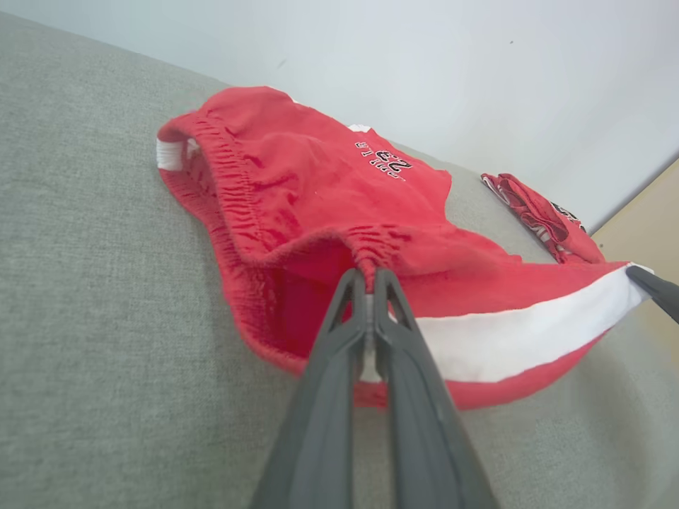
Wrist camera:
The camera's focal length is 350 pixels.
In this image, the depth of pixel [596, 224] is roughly 122 cm.
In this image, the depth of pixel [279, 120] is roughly 28 cm.
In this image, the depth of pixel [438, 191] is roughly 37 cm.
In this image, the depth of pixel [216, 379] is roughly 15 cm.
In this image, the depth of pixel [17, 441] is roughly 11 cm.
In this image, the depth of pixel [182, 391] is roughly 14 cm.
